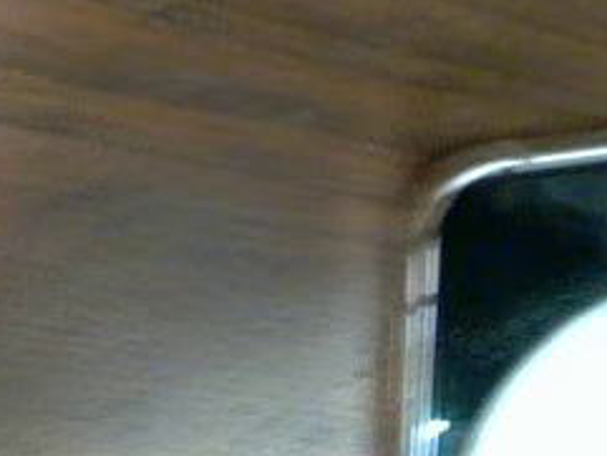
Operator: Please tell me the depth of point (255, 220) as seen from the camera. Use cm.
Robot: approximately 10.5 cm
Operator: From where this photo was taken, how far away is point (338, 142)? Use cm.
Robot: approximately 10.3 cm
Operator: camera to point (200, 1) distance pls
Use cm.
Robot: approximately 9.1 cm
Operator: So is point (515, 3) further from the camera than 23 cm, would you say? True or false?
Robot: false
